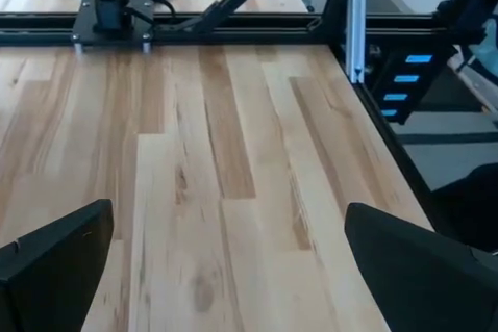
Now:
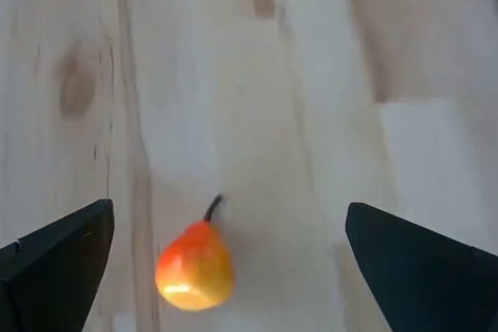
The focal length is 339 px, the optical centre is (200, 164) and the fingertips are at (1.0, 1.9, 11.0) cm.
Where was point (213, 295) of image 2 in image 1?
out of view
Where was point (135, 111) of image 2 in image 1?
[238, 310]
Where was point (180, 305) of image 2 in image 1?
out of view
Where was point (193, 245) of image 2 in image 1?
out of view
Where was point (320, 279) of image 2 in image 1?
out of view
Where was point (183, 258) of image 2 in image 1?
out of view
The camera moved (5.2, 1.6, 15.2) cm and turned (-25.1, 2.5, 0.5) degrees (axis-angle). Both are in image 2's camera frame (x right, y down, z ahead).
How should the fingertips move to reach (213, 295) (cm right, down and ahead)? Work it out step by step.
Same point in image 1: out of view, so can't triangulate
Depth ≈ 12.7 cm
Right of the camera = (x − centre x) × depth ÷ focal length = (213 − 200) × 12.7 ÷ 339 = 0.5 cm
Down from the camera = (y − centre y) × depth ÷ focal length = (295 − 164) × 12.7 ÷ 339 = 4.9 cm
Offset = (right, down, depth) − fingertips = (0.5, 4.9, 12.7) − (1.0, 1.9, 11.0) = (-0.5, 3.0, 1.7) cm
If I closed now, would that point be between the fingertips? no
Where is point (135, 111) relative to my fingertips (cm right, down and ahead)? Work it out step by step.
Same point in image 1: (238, 310)
Lens distortion: small
Without the rotation = (238, 310) rotated by (25.1, -2.5, -0.5) degrees = (221, 153)
Parallax in x = 221 − 135 = 86 px
Pixels from centre = 221 − 200 = 21 px
Depth = (focal length × move right − pixels from centre × move ahead) ÷ parallax = (339 × 5.2 − 21 × 15.2) ÷ 86 = (1762.8 − 319.2) ÷ 86 = 1443.6 ÷ 86 = 16.8 cm
Right of the camera = (x − centre x) × depth ÷ focal length = (135 − 200) × 16.8 ÷ 339 = -3.2 cm
Down from the camera = (y − centre y) × depth ÷ focal length = (111 − 164) × 16.8 ÷ 339 = -2.6 cm
Offset = (right, down, depth) − fingertips = (-3.2, -2.6, 16.8) − (1.0, 1.9, 11.0) = (-4.2, -4.5, 5.8) cm
If I closed now, would that point be between the fingertips? no
